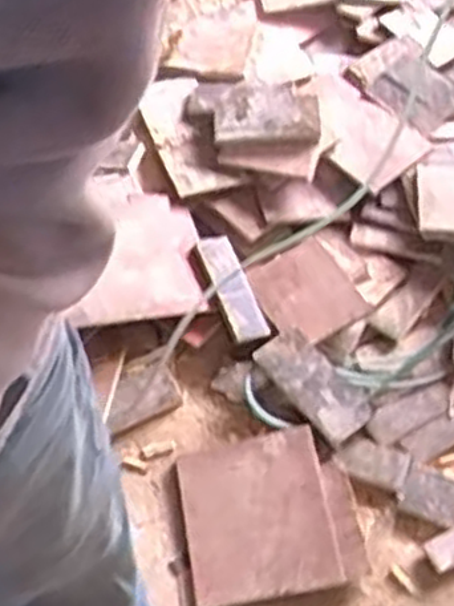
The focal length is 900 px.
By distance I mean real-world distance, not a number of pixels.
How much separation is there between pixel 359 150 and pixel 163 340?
48.8cm

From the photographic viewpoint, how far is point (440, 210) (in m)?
1.56

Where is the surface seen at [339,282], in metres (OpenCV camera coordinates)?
(0.189, -0.035, 1.513)

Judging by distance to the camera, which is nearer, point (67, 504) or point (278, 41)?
point (67, 504)

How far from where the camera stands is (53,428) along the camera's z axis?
50.5cm

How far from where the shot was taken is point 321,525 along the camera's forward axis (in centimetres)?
130.3

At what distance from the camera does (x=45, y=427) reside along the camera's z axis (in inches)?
19.52

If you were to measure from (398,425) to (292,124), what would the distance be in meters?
0.56

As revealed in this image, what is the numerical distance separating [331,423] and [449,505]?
0.693 ft

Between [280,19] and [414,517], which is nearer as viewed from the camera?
[414,517]

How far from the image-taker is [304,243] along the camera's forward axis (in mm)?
1570

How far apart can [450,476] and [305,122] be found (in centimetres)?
65.5

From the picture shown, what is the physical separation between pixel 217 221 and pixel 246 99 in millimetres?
235

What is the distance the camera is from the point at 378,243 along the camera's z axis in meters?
1.56

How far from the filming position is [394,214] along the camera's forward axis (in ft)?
5.13

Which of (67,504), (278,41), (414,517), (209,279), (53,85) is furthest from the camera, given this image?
(278,41)

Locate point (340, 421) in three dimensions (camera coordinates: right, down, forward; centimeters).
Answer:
(17.5, 18.2, 138.9)

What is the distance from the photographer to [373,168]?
1.57 meters

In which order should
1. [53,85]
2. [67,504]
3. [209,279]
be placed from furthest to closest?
[209,279], [67,504], [53,85]

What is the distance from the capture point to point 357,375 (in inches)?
57.05

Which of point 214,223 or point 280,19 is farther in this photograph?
point 280,19

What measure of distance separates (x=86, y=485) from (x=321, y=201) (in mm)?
1084

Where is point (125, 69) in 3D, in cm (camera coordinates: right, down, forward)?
(-2.7, -6.1, 23.7)
